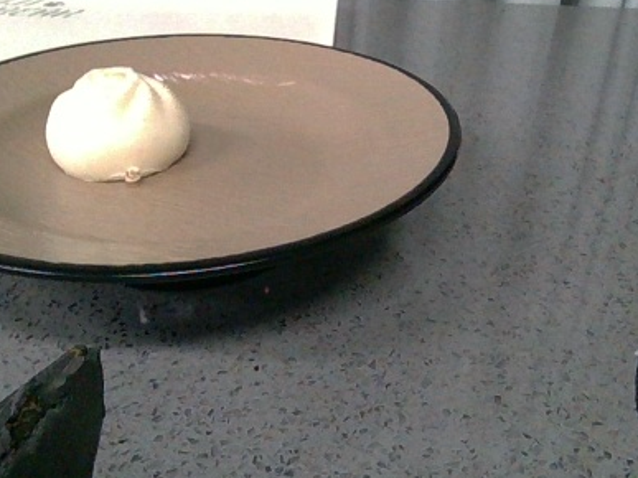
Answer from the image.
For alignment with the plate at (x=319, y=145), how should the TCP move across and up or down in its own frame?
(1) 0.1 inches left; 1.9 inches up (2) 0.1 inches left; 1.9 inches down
(2) 0.1 inches left; 1.9 inches down
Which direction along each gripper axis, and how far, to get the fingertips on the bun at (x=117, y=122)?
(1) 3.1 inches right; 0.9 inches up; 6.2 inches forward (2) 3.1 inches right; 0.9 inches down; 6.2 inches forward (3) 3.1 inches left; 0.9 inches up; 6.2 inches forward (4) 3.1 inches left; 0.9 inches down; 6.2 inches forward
(4) 3.1 inches left; 0.9 inches down; 6.2 inches forward
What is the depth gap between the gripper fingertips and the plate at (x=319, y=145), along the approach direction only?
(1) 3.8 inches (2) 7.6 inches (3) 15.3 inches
(2) 7.6 inches
